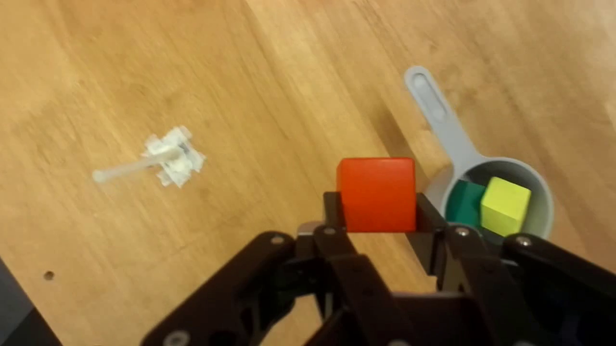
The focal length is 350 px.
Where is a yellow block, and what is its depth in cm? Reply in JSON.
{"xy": [506, 205], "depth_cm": 26.6}
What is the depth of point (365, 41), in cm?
30.8
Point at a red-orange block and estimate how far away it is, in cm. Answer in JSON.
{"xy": [378, 192], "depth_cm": 15.1}
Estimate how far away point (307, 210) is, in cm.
31.6
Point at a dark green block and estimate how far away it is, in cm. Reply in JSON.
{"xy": [465, 203], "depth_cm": 28.4}
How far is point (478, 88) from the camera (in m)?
0.316
